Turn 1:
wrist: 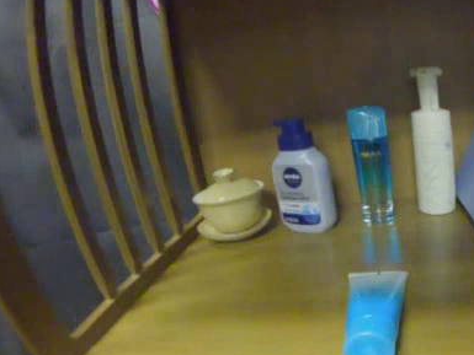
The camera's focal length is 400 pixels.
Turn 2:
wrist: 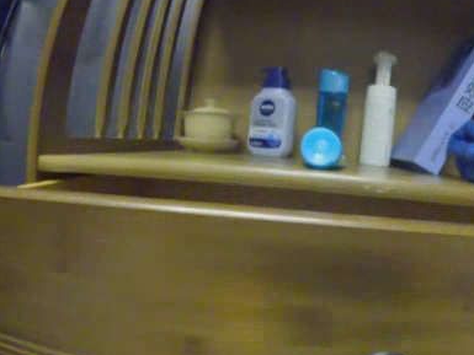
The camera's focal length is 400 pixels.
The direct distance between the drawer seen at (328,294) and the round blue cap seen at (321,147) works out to 0.175 meters.
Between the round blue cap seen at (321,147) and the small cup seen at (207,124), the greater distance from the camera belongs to the small cup.
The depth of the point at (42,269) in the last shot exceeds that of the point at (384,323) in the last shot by 0.034 meters.
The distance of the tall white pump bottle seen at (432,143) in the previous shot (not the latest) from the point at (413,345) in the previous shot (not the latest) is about 0.258 meters.
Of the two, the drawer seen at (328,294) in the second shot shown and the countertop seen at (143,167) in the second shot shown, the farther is the countertop.
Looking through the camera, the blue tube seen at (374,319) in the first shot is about 0.206 meters away.
